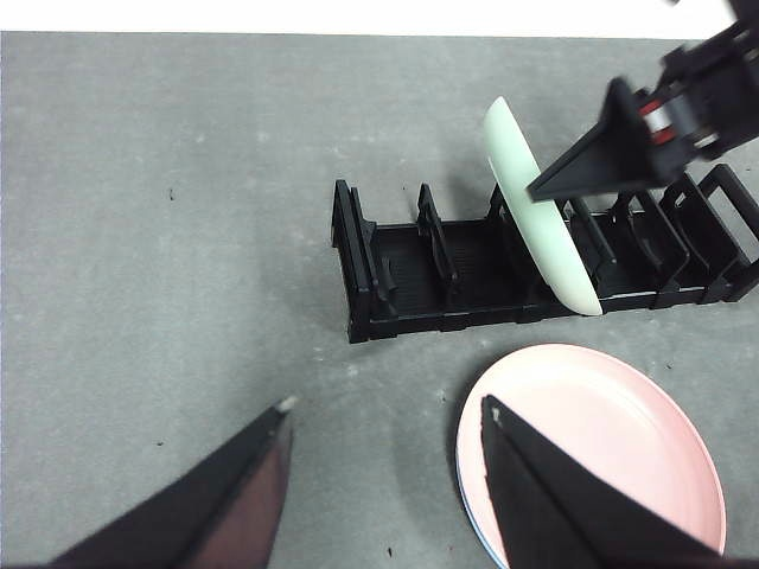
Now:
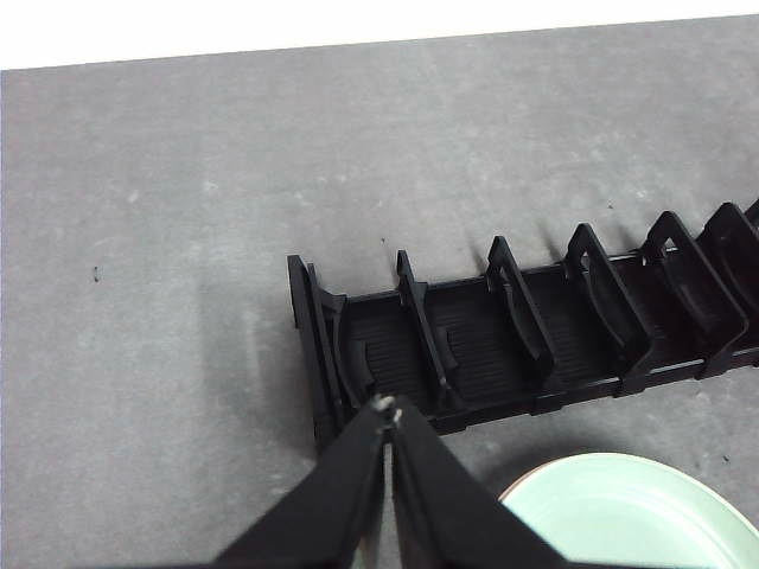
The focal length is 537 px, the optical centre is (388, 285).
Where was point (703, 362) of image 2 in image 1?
[655, 293]
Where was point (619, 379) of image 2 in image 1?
hidden
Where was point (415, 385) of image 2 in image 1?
[428, 294]
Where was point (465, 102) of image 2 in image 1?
[475, 89]
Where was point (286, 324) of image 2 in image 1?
[325, 244]
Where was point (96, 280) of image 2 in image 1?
[172, 198]
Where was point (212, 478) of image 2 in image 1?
[268, 346]
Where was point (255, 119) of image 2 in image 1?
[300, 87]
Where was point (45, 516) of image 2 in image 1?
[137, 362]
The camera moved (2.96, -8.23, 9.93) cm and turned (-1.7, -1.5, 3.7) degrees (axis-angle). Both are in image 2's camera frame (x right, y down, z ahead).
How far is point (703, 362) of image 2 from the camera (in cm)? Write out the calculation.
Same point in image 1: (655, 293)
Lens distortion: small
Without the rotation = (655, 293) rotated by (1.7, 1.5, -3.7) degrees = (672, 259)
Parallax in y = 259 - 362 = -103 px
Pixels from centre = 259 - 285 = -26 px
Depth = (focal length × move down - pixels from centre × move ahead) / parallax = (537 × (-8.23) - (-26) × 9.93) / (-103) = (-4419.51 - (-258.18)) / (-103) = -4161.33 / (-103) = 40.4 cm
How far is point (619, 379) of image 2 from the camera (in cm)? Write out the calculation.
Same point in image 1: hidden, so can't triangulate
Depth ≈ 39.2 cm
